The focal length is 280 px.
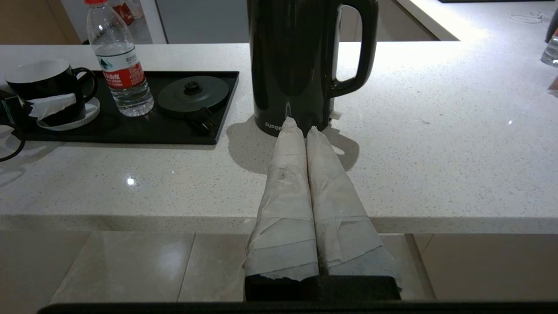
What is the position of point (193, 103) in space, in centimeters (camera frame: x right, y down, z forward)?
(-16.4, -10.4, 51.9)

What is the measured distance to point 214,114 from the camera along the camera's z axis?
1.689 ft

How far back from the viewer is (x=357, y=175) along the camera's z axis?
40.0 cm

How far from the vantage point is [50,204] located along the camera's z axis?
1.225 feet

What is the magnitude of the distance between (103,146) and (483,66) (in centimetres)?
82.6

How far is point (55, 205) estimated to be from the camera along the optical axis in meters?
0.373

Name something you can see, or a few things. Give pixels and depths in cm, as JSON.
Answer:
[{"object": "small white saucer", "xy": [91, 111], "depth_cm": 51.0}]

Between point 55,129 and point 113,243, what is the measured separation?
95.8cm

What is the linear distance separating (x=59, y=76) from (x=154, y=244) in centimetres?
98.8

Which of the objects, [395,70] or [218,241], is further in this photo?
[218,241]

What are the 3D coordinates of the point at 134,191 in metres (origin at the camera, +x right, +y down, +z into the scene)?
(-0.206, 0.046, 0.389)

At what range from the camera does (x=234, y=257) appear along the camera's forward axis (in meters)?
1.196

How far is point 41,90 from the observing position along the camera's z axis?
1.401 feet

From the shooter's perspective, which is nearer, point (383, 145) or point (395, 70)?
point (383, 145)

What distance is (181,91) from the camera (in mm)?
547

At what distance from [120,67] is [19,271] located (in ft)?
3.242

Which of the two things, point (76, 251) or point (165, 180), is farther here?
point (76, 251)

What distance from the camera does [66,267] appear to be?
116.9 cm
